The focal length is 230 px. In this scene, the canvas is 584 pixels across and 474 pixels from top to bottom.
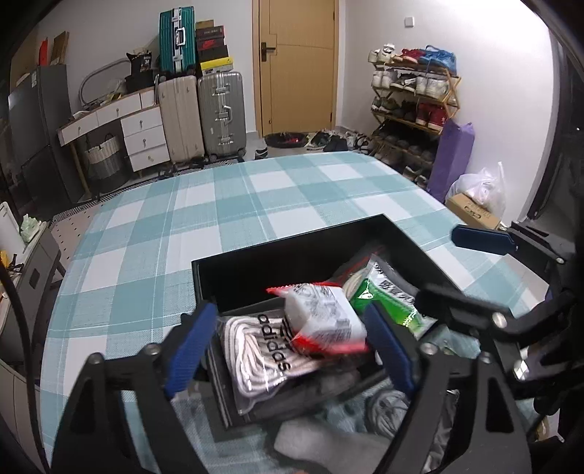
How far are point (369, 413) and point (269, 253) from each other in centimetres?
15.5

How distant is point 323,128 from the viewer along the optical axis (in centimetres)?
235.4

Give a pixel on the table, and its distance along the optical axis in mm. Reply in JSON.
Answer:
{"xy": [153, 233], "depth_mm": 296}

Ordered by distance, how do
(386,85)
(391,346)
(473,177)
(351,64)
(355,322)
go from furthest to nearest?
(351,64) → (386,85) → (473,177) → (355,322) → (391,346)

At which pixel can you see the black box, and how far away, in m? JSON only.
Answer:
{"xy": [369, 228], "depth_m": 0.203}

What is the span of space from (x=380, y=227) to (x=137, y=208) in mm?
409

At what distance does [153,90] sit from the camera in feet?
3.773

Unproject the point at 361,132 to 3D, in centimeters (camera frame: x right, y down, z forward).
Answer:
(74.0, -114.4, 205.1)

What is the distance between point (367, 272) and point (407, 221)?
194 mm

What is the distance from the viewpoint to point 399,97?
51.74 inches

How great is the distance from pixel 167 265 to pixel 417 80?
5.180 feet

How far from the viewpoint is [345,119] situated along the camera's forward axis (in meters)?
2.225

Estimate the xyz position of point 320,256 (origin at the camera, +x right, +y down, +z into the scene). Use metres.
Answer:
(0.027, 0.012, 0.199)

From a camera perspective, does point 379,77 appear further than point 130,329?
Yes

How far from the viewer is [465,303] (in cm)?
7.8

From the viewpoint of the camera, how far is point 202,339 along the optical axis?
0.276 ft

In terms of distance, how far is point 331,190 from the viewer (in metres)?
0.388

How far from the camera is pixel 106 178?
4.387 ft

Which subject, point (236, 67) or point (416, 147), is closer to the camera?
point (416, 147)
